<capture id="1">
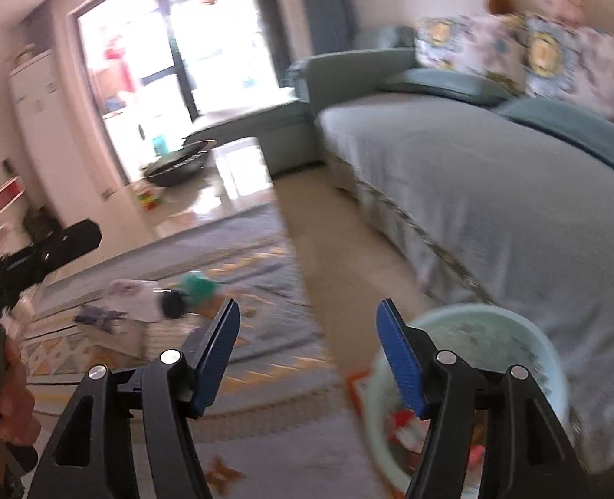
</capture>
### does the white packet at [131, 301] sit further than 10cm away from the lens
yes

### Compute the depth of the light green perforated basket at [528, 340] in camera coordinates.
25.3cm

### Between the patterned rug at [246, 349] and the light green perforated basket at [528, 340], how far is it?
36.4cm

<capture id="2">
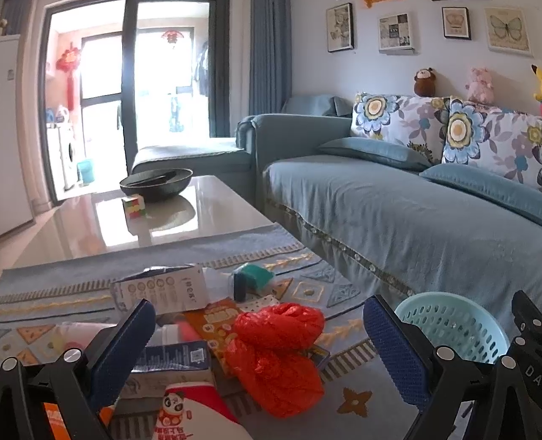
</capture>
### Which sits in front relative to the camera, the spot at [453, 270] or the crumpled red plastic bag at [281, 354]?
the crumpled red plastic bag at [281, 354]

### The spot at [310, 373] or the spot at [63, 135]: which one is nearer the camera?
the spot at [310, 373]

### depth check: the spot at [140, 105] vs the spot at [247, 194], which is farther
the spot at [140, 105]

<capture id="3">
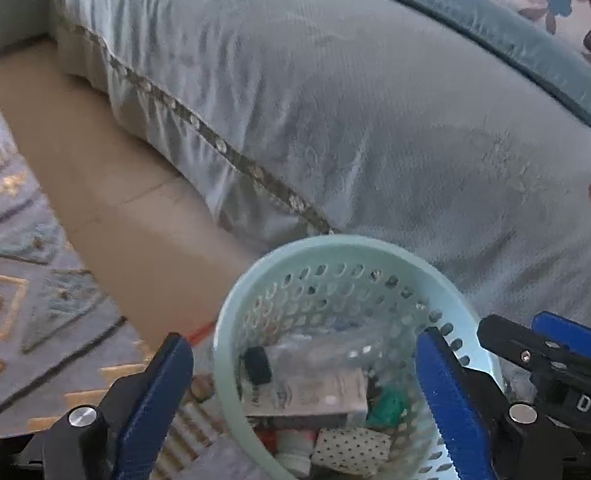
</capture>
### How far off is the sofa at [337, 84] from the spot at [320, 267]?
22.7cm

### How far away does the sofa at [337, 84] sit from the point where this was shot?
45.1cm

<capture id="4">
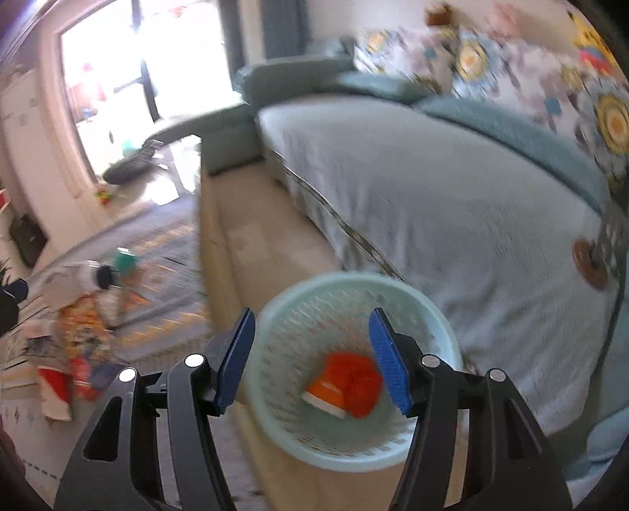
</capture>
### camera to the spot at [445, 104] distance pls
55.4cm

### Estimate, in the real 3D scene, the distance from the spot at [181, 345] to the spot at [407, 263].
40.4cm

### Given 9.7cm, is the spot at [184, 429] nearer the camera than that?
yes

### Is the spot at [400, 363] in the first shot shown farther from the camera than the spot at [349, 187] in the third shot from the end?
no

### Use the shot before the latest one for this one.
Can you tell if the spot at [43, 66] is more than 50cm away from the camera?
yes

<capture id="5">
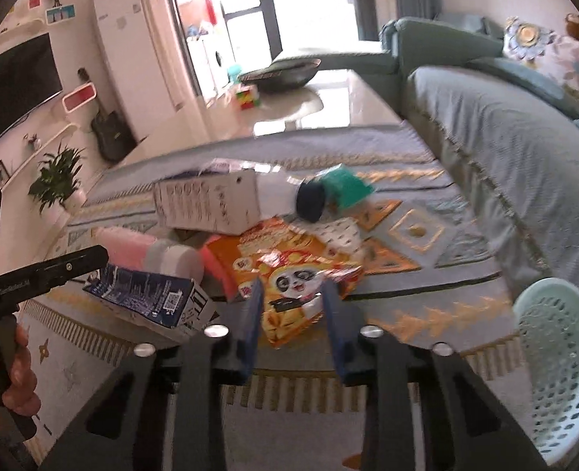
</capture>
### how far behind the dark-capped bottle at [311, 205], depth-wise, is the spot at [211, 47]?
219.3cm

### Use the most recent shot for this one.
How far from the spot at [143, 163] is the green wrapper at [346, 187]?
45.8cm

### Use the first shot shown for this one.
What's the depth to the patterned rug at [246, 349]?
27.4cm

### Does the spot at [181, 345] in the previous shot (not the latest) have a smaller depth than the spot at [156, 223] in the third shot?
yes

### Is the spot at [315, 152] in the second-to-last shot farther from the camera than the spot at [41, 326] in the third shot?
yes

